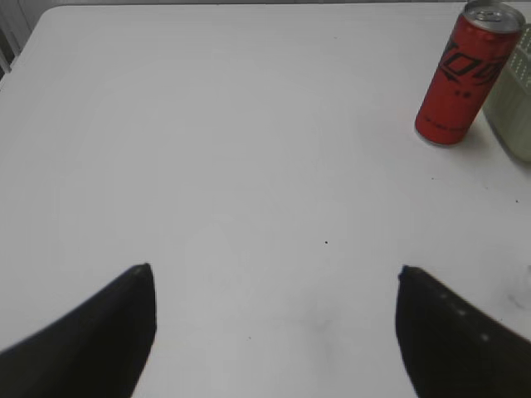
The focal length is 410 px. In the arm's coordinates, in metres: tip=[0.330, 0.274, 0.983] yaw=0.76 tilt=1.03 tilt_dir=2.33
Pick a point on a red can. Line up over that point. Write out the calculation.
Red can: pixel (462, 75)
Going straight down, the gripper lands: below the picture
Offset right in the picture: about 0.189 m
Offset up in the picture: about 0.288 m
Picture right, in the arm's axes = (cos(yaw), sin(yaw)) = (cos(0.76), sin(0.76)) = (0.725, 0.689)
Picture up, in the arm's axes = (-sin(yaw), cos(yaw)) = (-0.689, 0.725)
Move = offset right * picture right + offset up * picture up = 0.189 * (0.725, 0.689) + 0.288 * (-0.689, 0.725) = (-0.061, 0.339) m
New position = tip + move = (0.330, 0.274) + (-0.061, 0.339) = (0.269, 0.613) m
Length of the move = sqrt((-0.061)^2 + 0.339^2) = 0.344 m
Lined up already (within 0.02 m)? 0.344 >= 0.02, so no
